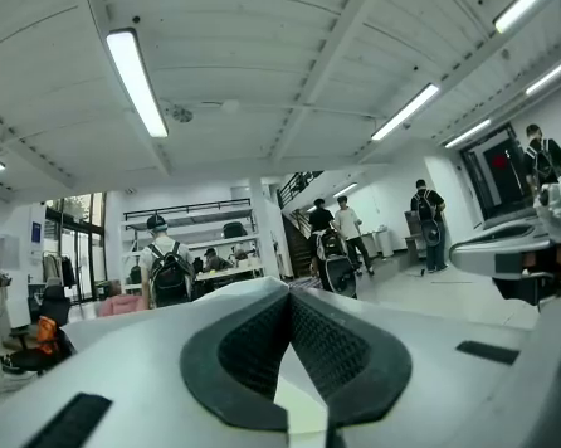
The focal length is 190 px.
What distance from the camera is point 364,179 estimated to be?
5.072 metres

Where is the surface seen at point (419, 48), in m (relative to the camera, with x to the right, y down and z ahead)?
(1.532, -1.865, 1.247)

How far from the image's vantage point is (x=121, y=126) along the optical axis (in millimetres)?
1706

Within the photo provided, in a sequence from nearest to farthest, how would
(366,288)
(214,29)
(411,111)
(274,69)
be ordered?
1. (214,29)
2. (274,69)
3. (411,111)
4. (366,288)

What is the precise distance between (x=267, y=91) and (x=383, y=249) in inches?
181.37

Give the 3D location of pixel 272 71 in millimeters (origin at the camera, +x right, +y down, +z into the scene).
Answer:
(-90, -1505, 1522)

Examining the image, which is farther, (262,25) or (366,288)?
(366,288)

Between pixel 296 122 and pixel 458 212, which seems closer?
pixel 296 122

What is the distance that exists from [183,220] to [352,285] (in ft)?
7.844

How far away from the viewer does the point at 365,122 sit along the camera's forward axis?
2683 millimetres

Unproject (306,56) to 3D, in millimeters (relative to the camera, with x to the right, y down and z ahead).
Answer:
(241, -1586, 1383)

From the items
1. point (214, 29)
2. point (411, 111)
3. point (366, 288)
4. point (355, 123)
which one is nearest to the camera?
point (214, 29)

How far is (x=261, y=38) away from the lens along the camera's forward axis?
45.05 inches

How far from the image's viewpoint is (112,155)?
216.0 centimetres

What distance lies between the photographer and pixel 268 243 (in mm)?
2962

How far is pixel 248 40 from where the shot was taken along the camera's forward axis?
115.0 centimetres

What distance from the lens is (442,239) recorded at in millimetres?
2889

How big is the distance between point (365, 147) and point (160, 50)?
3844 millimetres

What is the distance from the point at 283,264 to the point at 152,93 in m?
4.768

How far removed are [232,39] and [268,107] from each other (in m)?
0.992

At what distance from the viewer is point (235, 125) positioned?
2.281m

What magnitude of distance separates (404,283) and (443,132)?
365.0 cm

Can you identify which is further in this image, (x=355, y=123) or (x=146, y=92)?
(x=355, y=123)
